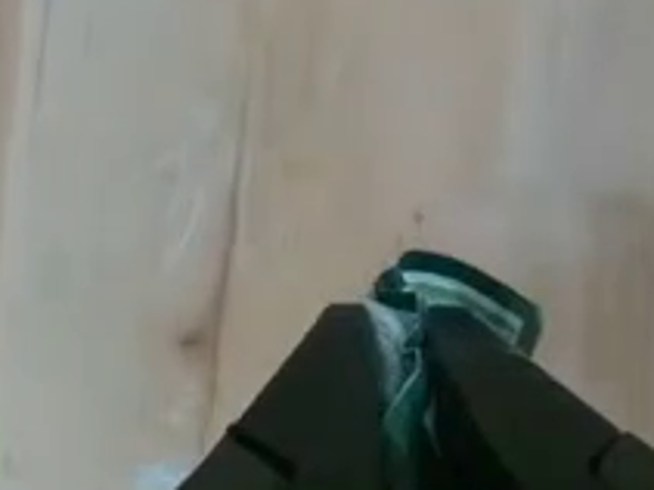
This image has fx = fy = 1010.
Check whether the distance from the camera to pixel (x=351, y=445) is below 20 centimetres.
Yes

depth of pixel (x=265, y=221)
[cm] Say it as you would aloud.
Seventeen centimetres

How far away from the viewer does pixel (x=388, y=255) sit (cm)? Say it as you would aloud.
Seventeen centimetres

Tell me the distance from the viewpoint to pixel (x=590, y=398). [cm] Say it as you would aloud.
Sixteen centimetres

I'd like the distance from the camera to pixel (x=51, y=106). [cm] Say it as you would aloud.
Nineteen centimetres

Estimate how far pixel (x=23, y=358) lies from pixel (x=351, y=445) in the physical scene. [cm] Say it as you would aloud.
Thirteen centimetres

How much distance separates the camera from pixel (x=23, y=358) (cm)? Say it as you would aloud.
Nineteen centimetres

